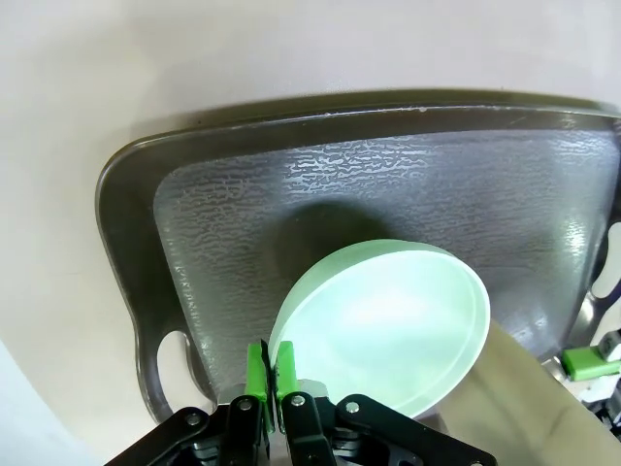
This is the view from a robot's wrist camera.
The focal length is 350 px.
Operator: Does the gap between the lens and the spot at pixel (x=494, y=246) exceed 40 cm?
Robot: no
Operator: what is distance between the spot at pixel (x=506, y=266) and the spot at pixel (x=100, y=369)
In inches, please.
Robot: 11.2 in
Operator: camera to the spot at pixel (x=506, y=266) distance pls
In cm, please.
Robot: 21.8 cm
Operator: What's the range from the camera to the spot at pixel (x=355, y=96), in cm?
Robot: 15.4 cm
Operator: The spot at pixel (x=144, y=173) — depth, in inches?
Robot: 5.3 in
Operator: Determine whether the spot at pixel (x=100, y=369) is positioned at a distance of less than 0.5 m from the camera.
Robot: yes
